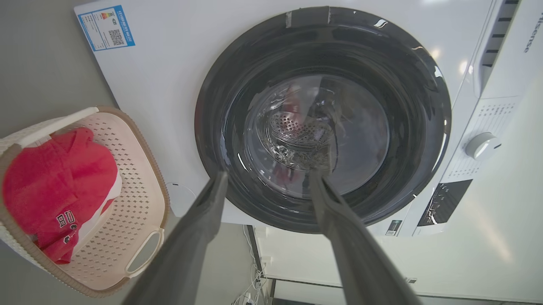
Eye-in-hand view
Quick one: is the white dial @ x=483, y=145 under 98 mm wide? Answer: Yes.
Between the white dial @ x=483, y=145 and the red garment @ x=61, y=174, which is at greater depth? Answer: white dial
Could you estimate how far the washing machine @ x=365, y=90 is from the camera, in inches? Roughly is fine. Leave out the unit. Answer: 14
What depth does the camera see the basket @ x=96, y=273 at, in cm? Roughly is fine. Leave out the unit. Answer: 35
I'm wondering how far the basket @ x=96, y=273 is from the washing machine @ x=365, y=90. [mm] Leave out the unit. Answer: 582
